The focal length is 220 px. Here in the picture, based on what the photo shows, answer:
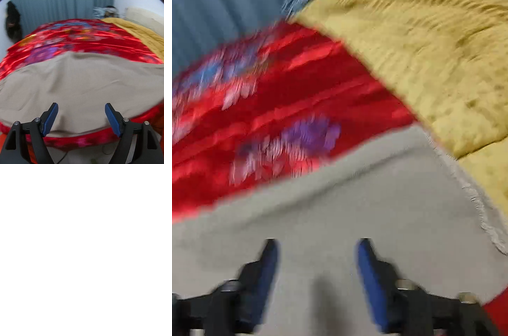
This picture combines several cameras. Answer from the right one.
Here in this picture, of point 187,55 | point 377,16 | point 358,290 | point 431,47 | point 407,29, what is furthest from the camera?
point 187,55

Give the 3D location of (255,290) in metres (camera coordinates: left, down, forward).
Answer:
(0.030, 0.045, 0.066)

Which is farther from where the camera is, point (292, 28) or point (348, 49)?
point (292, 28)

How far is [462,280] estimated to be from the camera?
0.101 m

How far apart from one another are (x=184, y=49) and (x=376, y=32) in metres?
2.323

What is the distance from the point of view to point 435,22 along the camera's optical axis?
12.22 inches

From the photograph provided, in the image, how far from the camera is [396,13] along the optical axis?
41.1 centimetres

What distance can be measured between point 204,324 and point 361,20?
0.638 m

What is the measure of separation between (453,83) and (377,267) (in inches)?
8.12

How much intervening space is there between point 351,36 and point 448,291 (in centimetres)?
48.0

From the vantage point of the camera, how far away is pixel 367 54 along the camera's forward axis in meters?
0.322

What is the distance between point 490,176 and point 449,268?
6.4 cm

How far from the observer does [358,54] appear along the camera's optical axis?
335mm

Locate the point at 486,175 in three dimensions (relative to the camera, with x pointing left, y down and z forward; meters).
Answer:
(-0.096, 0.002, 0.117)

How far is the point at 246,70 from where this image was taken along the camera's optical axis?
0.456 meters

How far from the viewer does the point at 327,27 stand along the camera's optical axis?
0.523m

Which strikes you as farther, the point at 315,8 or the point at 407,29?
the point at 315,8

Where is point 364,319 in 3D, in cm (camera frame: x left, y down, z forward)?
(-1.7, 8.6, 10.1)

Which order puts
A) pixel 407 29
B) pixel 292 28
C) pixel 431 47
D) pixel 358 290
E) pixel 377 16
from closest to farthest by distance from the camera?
pixel 358 290 → pixel 431 47 → pixel 407 29 → pixel 377 16 → pixel 292 28

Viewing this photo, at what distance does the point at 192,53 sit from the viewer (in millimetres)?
1675

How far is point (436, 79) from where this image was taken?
212 mm

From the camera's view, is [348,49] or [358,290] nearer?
[358,290]

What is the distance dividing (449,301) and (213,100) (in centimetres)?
49.2
